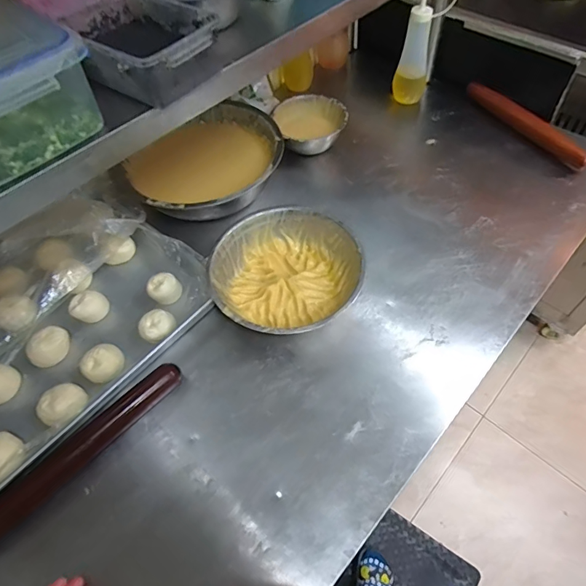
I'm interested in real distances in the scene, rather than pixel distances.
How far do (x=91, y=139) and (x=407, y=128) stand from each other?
0.73 metres

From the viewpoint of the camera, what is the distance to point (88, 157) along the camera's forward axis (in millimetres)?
520

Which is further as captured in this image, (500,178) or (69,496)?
(500,178)

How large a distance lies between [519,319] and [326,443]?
37.6cm

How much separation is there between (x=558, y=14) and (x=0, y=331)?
1.56 meters

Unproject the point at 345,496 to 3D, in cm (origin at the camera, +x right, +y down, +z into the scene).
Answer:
(7.0, 26.9, 53.7)

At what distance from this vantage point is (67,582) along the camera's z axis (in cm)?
48.9

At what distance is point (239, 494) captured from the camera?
55.0 cm

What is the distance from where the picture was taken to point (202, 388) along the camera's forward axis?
2.076ft

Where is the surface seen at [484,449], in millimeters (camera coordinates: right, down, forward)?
(652, 534, 1369)

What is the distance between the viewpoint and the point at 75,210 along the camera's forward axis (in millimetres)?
807

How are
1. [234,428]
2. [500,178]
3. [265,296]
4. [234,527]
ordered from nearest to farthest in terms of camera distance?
[234,527] < [234,428] < [265,296] < [500,178]

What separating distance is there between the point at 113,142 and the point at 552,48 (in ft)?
2.98

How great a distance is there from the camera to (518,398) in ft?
4.76

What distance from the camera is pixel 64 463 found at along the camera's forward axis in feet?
1.86

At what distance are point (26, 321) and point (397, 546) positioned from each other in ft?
3.82

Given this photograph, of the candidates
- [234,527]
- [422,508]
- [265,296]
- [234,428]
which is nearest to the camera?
[234,527]

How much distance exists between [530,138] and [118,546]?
1.07 m

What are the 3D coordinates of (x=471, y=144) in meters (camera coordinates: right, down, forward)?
(0.402, -0.333, 0.908)

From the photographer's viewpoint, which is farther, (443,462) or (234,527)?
(443,462)

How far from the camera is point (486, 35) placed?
930 mm

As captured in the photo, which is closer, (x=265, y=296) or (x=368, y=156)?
(x=265, y=296)

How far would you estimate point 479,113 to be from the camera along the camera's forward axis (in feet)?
3.14
